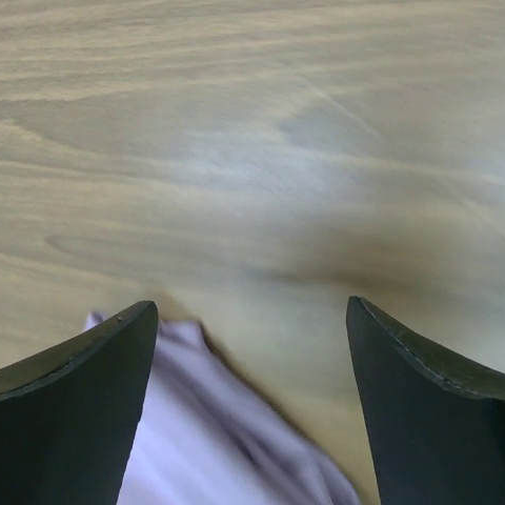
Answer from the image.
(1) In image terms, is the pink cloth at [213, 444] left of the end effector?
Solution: yes
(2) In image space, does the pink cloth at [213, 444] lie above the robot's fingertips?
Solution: no
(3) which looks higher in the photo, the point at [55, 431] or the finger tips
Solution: the finger tips
